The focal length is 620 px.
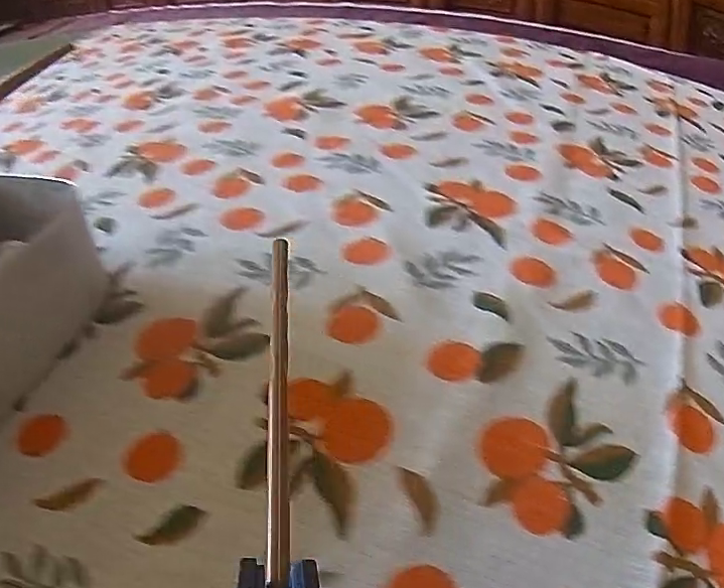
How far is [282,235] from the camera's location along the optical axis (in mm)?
302

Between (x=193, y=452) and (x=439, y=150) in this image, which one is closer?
(x=193, y=452)

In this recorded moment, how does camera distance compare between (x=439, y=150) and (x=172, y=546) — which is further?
(x=439, y=150)

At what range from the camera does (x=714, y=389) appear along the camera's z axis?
0.726 ft

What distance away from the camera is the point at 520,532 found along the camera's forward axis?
0.175 metres

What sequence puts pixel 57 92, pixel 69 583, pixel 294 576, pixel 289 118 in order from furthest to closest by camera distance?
1. pixel 57 92
2. pixel 289 118
3. pixel 69 583
4. pixel 294 576

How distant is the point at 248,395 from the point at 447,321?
8.6cm

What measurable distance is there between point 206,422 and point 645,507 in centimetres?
15.4

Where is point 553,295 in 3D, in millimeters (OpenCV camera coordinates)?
(84, -2, 264)

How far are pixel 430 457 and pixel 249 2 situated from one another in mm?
1333

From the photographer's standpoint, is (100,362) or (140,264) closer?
(100,362)

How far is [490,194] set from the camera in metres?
0.332

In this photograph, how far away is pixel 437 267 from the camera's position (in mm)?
279

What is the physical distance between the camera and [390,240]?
29.6 cm

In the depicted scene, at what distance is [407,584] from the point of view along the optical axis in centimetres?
16.1

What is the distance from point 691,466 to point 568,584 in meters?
0.069

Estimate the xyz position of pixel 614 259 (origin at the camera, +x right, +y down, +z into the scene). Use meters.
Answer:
(0.124, -0.022, 0.288)

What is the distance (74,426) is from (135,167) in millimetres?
218

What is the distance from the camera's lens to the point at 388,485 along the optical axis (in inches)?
7.43

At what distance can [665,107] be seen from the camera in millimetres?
470

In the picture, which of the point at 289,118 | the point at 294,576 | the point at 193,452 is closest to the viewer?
the point at 294,576

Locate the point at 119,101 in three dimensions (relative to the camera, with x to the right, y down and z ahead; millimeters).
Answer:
(-201, -176, 493)

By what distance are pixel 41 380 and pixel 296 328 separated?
0.354ft
